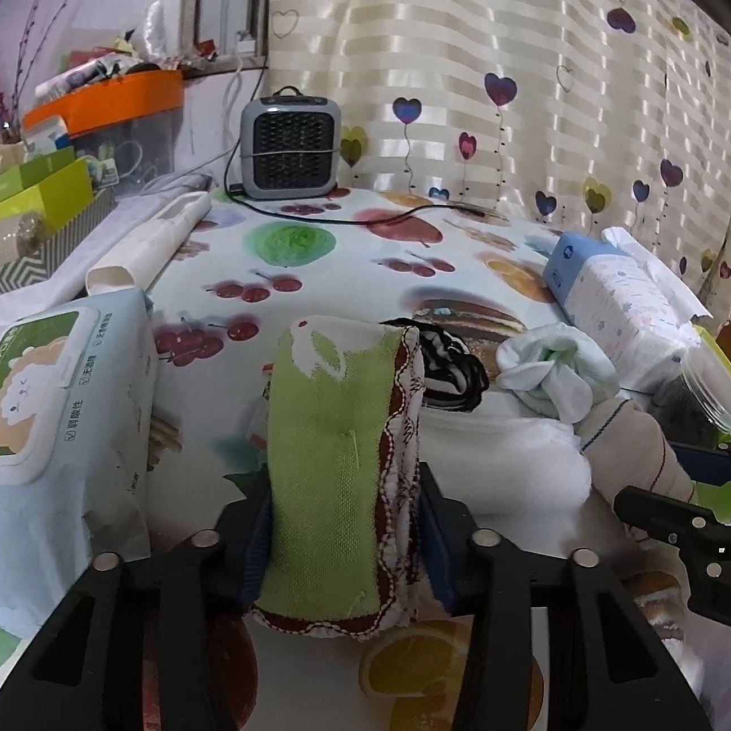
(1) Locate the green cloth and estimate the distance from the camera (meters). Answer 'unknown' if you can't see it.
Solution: (333, 461), 0.10 m
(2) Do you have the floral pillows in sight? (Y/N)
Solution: N
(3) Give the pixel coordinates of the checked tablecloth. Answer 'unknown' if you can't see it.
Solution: unknown
